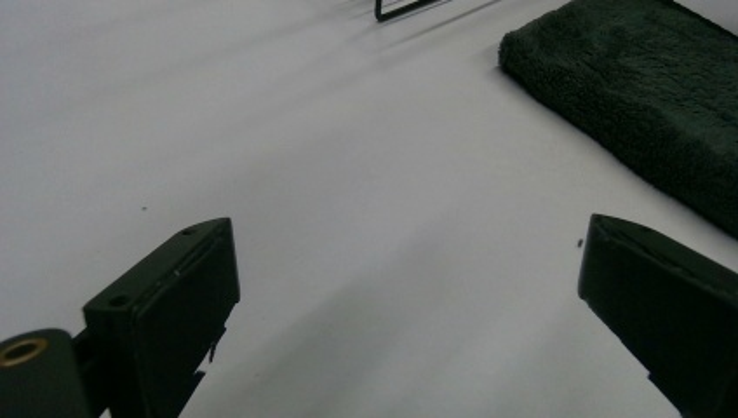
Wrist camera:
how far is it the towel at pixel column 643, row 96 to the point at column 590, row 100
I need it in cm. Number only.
2.6
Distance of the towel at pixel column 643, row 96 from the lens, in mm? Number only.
198
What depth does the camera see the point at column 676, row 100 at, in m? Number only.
0.199
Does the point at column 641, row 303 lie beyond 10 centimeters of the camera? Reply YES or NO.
NO
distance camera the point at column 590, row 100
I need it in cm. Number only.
20.2
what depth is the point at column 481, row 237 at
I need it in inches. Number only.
6.6
